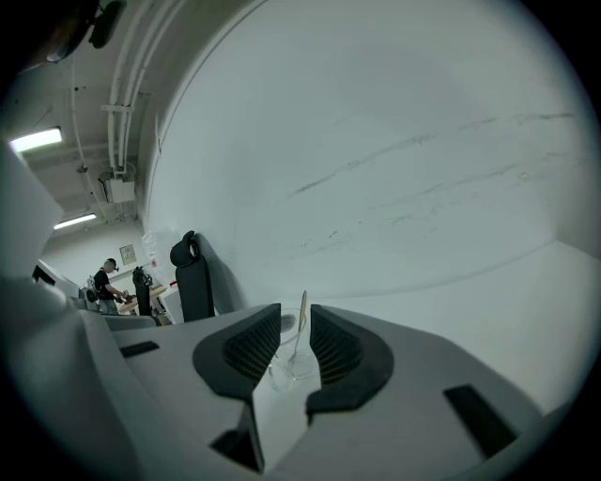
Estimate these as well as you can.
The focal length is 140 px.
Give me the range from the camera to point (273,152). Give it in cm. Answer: Approx. 37 cm.
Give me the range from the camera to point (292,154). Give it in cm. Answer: Approx. 34 cm.
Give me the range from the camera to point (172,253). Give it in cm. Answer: Approx. 75 cm.
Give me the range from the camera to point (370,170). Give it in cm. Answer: Approx. 27 cm.
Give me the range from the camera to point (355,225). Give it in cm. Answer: Approx. 31 cm.
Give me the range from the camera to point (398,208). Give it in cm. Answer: Approx. 26 cm.
